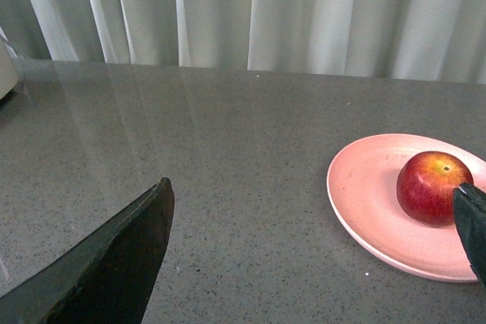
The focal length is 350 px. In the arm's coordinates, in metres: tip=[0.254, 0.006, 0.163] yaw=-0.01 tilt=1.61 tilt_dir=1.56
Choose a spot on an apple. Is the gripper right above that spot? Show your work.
Apple: at (431, 186)
Spot straight below the gripper: below the picture
Gap right in the picture ≈ 0.155 m
Gap up in the picture ≈ 0.204 m
Picture right, in the arm's axes = (cos(yaw), sin(yaw)) = (cos(-0.01), sin(-0.01)) = (1.000, -0.010)
Picture up, in the arm's axes = (-sin(yaw), cos(yaw)) = (0.010, 1.000)
Move = gap right × picture right + gap up × picture up = 0.155 × (1.000, -0.010) + 0.204 × (0.010, 1.000) = (0.157, 0.202) m
Goal = tip + move = (0.254, 0.006) + (0.157, 0.202) = (0.411, 0.208) m
Distance to move = √(0.157² + 0.202²) = 0.256 m
Lined up (within 0.02 m)? 0.256 ≥ 0.02, so no
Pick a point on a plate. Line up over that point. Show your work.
Plate: at (366, 194)
Spot straight below the gripper: below the picture
Gap right in the picture ≈ 0.106 m
Gap up in the picture ≈ 0.253 m
Picture right, in the arm's axes = (cos(yaw), sin(yaw)) = (cos(-0.01), sin(-0.01)) = (1.000, -0.010)
Picture up, in the arm's axes = (-sin(yaw), cos(yaw)) = (0.010, 1.000)
Move = gap right × picture right + gap up × picture up = 0.106 × (1.000, -0.010) + 0.253 × (0.010, 1.000) = (0.109, 0.252) m
Goal = tip + move = (0.254, 0.006) + (0.109, 0.252) = (0.363, 0.258) m
Distance to move = √(0.109² + 0.252²) = 0.275 m
Already lined up (within 0.02 m)? 0.275 ≥ 0.02, so no
